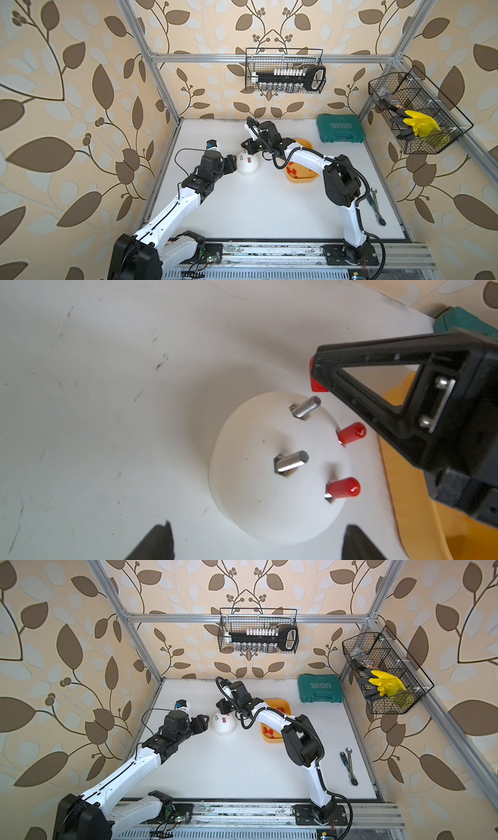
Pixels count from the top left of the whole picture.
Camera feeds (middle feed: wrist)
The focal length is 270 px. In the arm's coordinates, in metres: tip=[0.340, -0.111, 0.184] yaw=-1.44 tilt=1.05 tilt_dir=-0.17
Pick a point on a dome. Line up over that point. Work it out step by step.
Dome: pixel (239, 505)
Going straight down, the gripper lands at: (167, 542)
Error right in the image ≈ 0.030 m
Error up in the image ≈ 0.021 m
Image right, in the arm's axes = (cos(yaw), sin(yaw)) = (cos(-1.44), sin(-1.44)) = (0.130, -0.991)
Image up, in the arm's axes = (-sin(yaw), cos(yaw)) = (0.991, 0.130)
Move = error right * image right + error up * image up = 0.030 * (0.130, -0.991) + 0.021 * (0.991, 0.130) = (0.025, -0.027) m
New position = tip + move = (0.340, -0.111) + (0.025, -0.027) = (0.365, -0.138) m
Distance to move = sqrt(0.025^2 + (-0.027)^2) = 0.037 m
Lined up already (within 0.02 m)? 0.037 >= 0.02, so no
